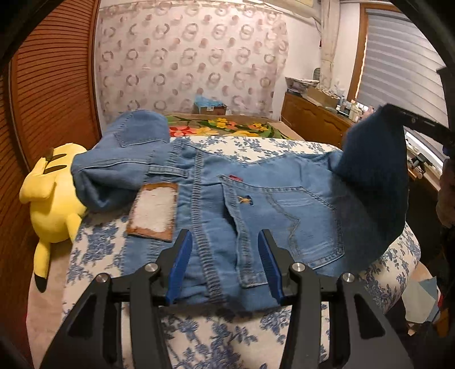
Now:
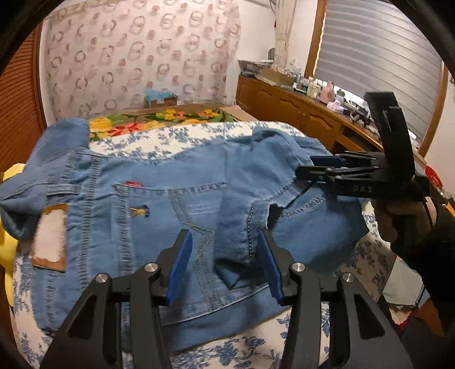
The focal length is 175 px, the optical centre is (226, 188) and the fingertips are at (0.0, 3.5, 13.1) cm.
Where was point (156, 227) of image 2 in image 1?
[258, 213]
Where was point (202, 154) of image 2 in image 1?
[280, 164]
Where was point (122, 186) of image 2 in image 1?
[227, 177]
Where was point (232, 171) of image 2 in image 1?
[306, 180]
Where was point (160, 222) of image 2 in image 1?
[261, 210]
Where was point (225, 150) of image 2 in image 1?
[298, 163]
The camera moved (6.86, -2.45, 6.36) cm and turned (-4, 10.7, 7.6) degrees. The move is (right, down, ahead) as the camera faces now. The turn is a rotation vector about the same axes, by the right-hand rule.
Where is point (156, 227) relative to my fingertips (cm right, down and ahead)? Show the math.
Match in image 1: (258, 213)
Lens distortion: too large to triangulate
Estimated depth: about 14.9 cm
Right of the camera: about -6.4 cm
Down from the camera: about 3.6 cm
From the fingertips = (right, down, depth) - fingertips = (-6.4, 3.6, 14.9) - (0.0, 3.5, 13.1) = (-6.4, 0.1, 1.8) cm
Is that point where the fingertips would close? no
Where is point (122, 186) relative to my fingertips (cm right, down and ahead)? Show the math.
Match in image 1: (227, 177)
Lens distortion: too large to triangulate
Estimated depth: about 17.2 cm
Right of the camera: about -11.7 cm
Down from the camera: about -0.2 cm
From the fingertips = (right, down, depth) - fingertips = (-11.7, -0.2, 17.2) - (0.0, 3.5, 13.1) = (-11.7, -3.7, 4.1) cm
Is that point where the fingertips would close? no
